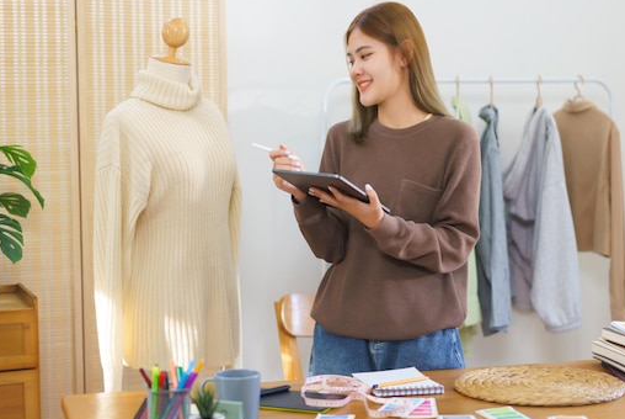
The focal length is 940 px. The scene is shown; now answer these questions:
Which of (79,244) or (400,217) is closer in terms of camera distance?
(400,217)

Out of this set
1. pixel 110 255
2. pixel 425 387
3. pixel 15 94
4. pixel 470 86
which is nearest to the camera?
pixel 425 387

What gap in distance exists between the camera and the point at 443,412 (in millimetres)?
1951

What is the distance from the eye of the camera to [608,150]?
3896 mm

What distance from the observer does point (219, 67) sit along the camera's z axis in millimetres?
3604

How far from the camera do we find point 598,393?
81.2 inches

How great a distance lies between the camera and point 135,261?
2.79 m

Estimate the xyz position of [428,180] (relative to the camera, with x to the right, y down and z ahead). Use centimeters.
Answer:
(30, -7, 241)

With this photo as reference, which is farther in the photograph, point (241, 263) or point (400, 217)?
point (241, 263)

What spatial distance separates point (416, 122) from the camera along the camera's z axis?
2.49 m

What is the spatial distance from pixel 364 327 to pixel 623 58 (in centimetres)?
258

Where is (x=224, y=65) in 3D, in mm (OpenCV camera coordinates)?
(-334, -545, 3595)

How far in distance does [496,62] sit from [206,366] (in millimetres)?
1994

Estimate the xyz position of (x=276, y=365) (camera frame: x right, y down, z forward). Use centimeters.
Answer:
(-15, 64, 391)

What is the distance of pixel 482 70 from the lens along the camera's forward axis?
412cm

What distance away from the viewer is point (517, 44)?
417 centimetres

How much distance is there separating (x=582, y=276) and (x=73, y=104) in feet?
7.88

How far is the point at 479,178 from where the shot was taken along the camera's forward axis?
2449mm

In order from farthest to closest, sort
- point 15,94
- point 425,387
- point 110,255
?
point 15,94 → point 110,255 → point 425,387

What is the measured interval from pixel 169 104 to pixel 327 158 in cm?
57

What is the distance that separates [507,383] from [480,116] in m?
1.99

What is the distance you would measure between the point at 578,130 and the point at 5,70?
90.8 inches

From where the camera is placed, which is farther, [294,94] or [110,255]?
[294,94]
